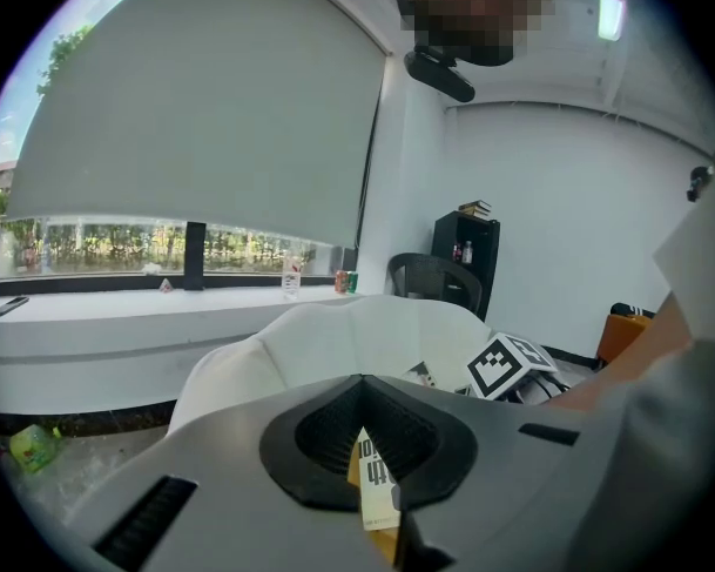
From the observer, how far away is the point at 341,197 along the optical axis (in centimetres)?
103.1

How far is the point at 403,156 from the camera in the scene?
999 mm

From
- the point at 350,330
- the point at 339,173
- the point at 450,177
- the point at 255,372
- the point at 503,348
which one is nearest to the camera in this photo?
the point at 503,348

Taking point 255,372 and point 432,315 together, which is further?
point 432,315

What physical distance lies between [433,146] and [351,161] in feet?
3.247

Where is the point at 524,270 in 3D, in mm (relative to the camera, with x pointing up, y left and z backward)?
(149, -1607, -1318)

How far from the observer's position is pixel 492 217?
1474 millimetres

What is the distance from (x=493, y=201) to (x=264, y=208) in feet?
6.669

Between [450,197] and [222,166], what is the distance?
2.037m

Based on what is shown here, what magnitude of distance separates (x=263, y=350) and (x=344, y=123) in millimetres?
1285

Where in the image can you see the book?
[371,484]

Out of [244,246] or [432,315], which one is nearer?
[432,315]

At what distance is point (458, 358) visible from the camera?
0.438 m

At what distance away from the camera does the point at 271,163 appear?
671mm

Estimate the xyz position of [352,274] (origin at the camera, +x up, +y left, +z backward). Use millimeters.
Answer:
(65, 26, -971)

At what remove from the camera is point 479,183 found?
1511mm

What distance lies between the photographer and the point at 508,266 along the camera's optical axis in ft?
4.628

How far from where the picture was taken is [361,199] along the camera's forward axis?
1.159 m
